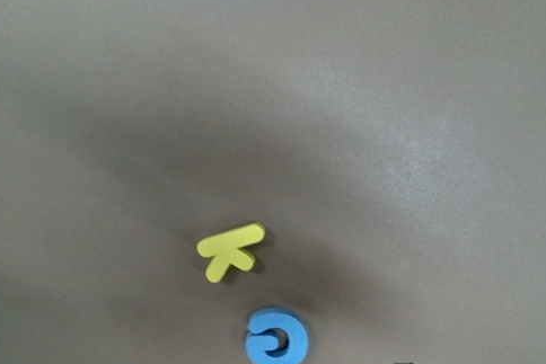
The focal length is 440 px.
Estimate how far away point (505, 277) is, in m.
0.215
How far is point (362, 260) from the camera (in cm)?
21.6
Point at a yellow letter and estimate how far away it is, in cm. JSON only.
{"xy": [231, 250], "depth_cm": 21.0}
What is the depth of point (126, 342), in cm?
22.6
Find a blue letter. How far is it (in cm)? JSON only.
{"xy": [276, 339], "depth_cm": 21.7}
